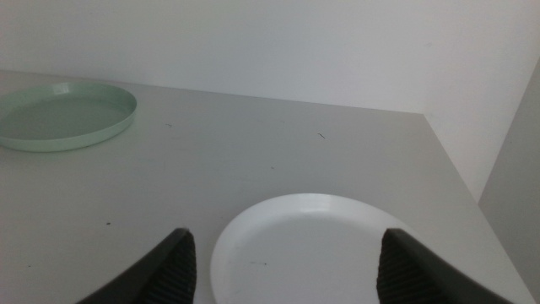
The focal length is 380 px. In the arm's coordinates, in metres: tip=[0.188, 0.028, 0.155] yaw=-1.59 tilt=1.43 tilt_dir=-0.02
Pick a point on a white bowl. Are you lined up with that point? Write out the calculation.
White bowl: pixel (312, 228)
Spot straight below the gripper: below the picture
Gap right in the picture ≈ 0.045 m
Gap up in the picture ≈ 0.204 m
Picture right, in the arm's axes = (cos(yaw), sin(yaw)) = (cos(-1.59), sin(-1.59)) = (-0.019, -1.000)
Picture up, in the arm's axes = (-sin(yaw), cos(yaw)) = (1.000, -0.019)
Move = gap right × picture right + gap up × picture up = 0.045 × (-0.019, -1.000) + 0.204 × (1.000, -0.019) = (0.203, -0.049) m
Target = tip + move = (0.188, 0.028) + (0.203, -0.049) = (0.391, -0.021) m
Distance to move = √(0.203² + (-0.049)²) = 0.209 m
Lined up (within 0.02 m)? 0.209 ≥ 0.02, so no
